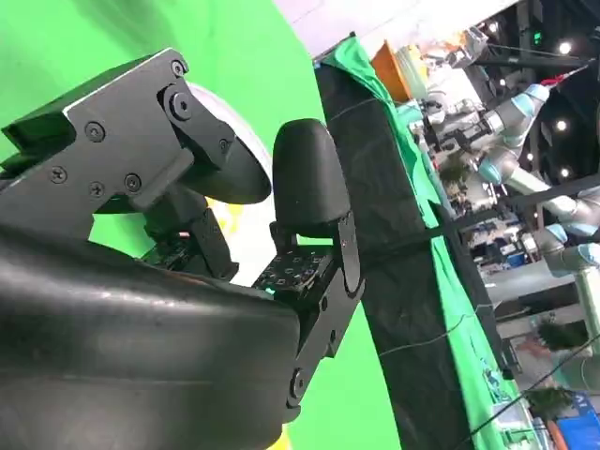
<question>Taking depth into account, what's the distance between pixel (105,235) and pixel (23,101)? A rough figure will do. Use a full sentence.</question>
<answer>The Euclidean distance from pixel (105,235) to pixel (23,101) measures 10 centimeters.</answer>
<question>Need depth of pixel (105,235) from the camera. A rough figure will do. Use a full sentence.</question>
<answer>From the viewpoint of this photo, pixel (105,235) is 25 centimeters away.</answer>
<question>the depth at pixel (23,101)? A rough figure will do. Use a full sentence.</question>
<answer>The range from the camera to pixel (23,101) is 23 centimeters.</answer>
